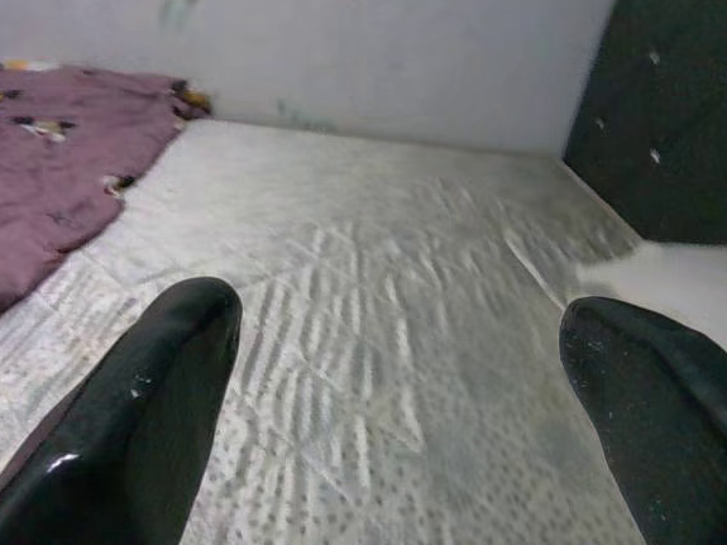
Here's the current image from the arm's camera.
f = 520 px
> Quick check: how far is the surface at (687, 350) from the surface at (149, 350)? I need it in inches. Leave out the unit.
3.0
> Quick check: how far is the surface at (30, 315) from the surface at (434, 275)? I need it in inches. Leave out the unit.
23.3
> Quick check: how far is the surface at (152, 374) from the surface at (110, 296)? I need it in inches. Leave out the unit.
28.6
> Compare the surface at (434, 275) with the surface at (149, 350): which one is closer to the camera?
surface at (149, 350)
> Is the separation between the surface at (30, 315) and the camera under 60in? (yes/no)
yes
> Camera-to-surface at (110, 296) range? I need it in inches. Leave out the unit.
28.3
